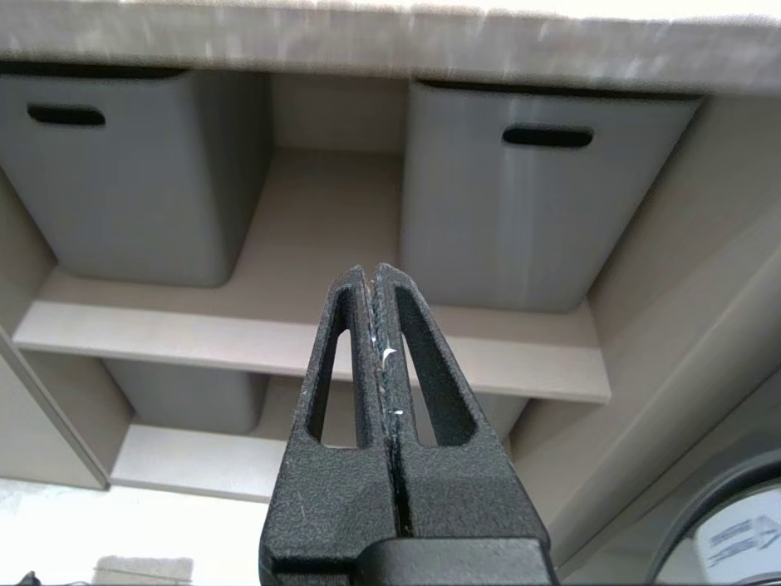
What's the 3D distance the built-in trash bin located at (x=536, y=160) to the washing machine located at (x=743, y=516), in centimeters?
32.0
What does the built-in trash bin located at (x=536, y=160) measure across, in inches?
9.1
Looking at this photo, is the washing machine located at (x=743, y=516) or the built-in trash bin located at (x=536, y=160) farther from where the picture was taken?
built-in trash bin
